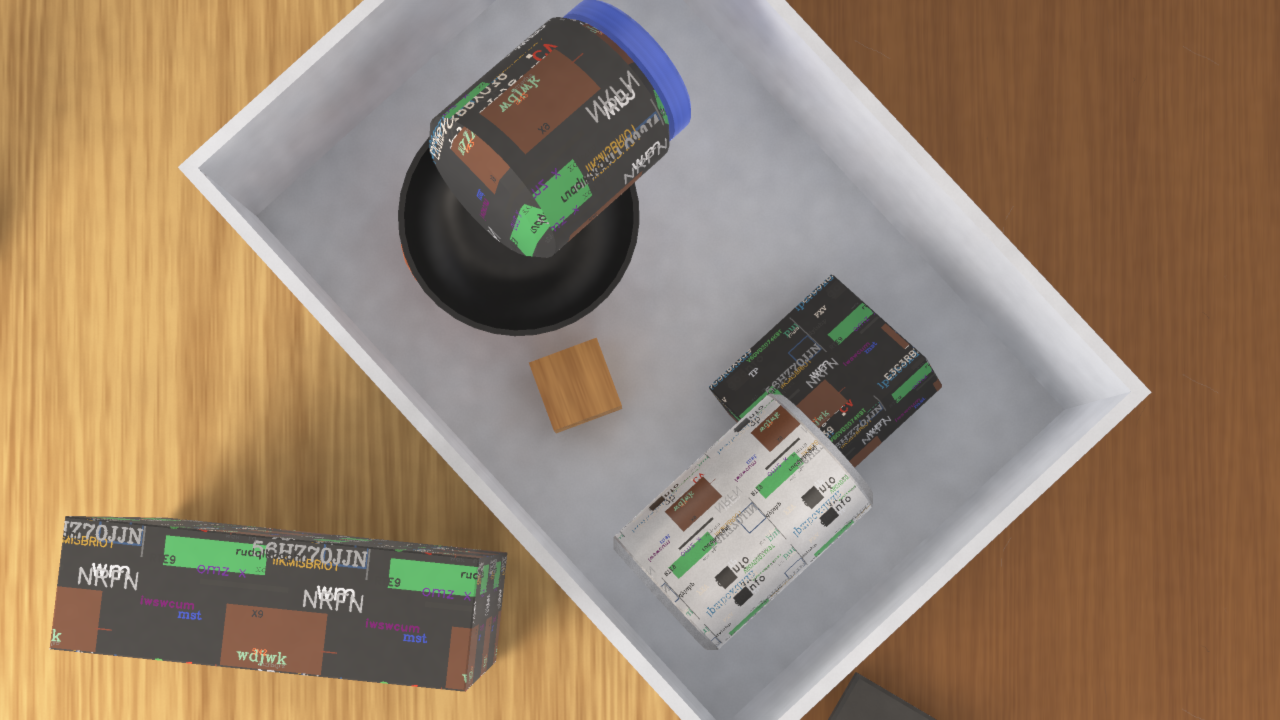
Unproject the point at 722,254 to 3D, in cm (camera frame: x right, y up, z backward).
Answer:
(4.4, 5.6, -124.3)

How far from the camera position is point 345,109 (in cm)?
119.9

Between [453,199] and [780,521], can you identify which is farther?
[453,199]

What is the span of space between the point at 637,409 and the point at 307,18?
0.904 ft

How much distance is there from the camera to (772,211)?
1.24m

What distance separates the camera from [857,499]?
1104mm

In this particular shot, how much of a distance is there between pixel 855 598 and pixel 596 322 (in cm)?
20.0

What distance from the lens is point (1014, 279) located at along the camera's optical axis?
1096 millimetres

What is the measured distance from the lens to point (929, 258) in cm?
122.9

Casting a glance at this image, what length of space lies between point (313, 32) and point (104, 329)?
0.638ft

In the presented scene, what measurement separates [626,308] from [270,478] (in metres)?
0.21

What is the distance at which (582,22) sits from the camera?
3.521 ft

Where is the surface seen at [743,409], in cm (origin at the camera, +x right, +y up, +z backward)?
(5.3, -2.5, -119.7)

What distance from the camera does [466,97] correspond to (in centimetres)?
106.2

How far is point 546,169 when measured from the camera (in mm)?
1042

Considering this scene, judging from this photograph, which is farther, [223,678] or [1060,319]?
[223,678]

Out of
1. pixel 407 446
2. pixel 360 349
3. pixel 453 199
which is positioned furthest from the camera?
pixel 407 446
